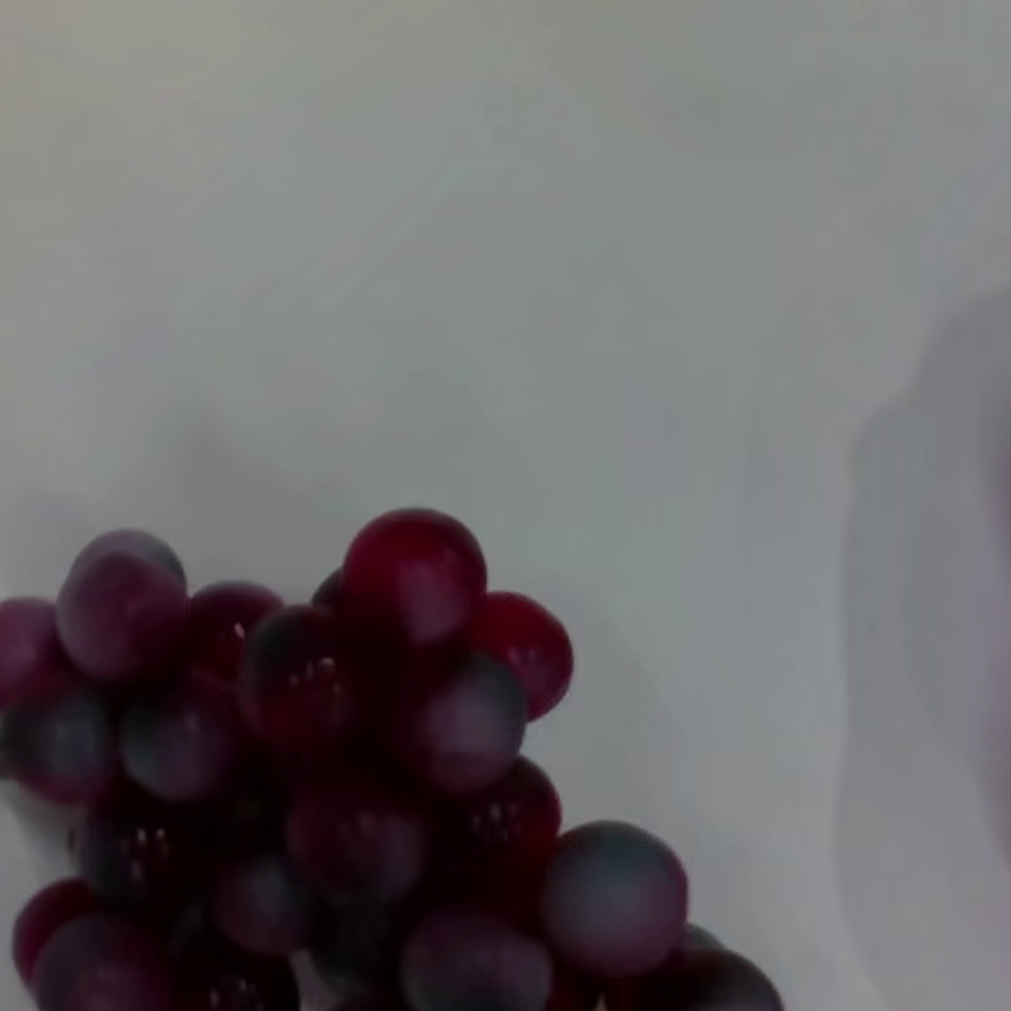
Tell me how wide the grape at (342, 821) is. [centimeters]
around 1.8cm
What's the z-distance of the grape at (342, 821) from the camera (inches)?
around 7.1in
